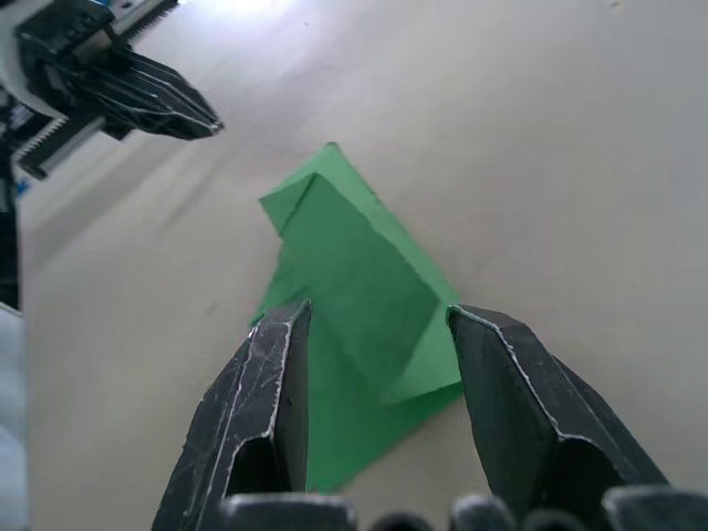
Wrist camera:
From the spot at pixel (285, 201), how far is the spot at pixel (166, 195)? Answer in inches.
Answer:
5 in
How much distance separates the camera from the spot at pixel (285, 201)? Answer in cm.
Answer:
19 cm
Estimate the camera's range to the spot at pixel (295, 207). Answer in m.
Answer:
0.18 m
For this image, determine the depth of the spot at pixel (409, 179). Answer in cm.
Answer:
18 cm
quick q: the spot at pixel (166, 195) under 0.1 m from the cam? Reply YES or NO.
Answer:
NO
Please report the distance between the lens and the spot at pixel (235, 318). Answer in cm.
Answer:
19 cm
